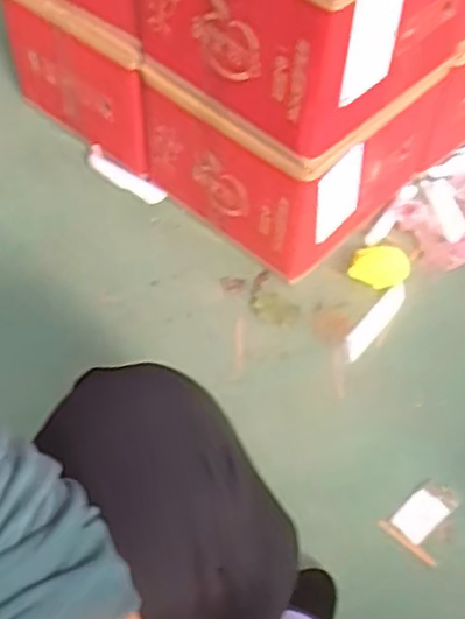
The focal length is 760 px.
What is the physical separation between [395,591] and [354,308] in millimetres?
398

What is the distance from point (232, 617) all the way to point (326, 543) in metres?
0.40

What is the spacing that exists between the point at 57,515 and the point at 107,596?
3.9 centimetres

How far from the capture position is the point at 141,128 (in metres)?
1.12

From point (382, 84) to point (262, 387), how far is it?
1.274 ft

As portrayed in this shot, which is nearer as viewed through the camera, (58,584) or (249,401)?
(58,584)

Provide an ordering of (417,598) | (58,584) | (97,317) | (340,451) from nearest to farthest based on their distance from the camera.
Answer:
1. (58,584)
2. (417,598)
3. (340,451)
4. (97,317)

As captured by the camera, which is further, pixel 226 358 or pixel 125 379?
pixel 226 358

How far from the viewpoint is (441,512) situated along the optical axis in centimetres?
89.1

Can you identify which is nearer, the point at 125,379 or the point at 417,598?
the point at 125,379

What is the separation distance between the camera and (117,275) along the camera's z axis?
1.09 metres

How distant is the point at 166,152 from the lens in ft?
3.61

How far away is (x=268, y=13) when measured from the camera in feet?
2.72

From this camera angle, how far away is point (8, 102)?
1.38 meters

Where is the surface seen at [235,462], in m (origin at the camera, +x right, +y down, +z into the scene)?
(0.002, 0.102, 0.498)

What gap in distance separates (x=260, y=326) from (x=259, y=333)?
0.01 metres

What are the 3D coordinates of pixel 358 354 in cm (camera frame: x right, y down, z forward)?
(16.9, 6.4, 103.5)

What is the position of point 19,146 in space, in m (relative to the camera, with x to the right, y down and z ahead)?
(-0.375, -0.281, 1.368)

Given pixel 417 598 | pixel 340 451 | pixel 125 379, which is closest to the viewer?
pixel 125 379

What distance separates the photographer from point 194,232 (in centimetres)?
114.8

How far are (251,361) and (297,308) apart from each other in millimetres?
110

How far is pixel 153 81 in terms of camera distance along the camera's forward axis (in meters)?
1.04

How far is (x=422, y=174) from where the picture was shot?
121.1cm
